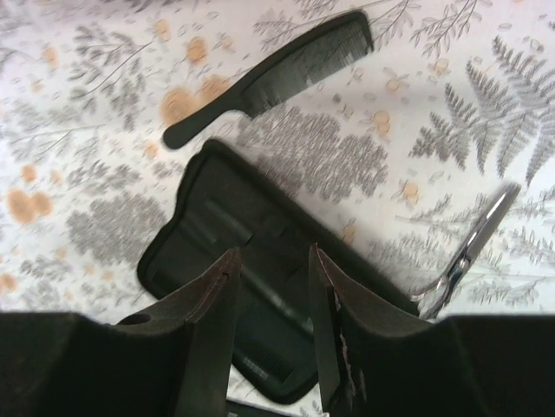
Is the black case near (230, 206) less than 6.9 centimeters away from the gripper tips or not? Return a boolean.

False

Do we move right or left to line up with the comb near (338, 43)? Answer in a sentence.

For alignment with the comb, the direction of travel is right.

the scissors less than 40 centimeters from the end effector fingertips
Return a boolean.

True

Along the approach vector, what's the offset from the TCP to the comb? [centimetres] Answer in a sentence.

The along-axis distance from the fingertips to the comb works out to 17.4 centimeters.

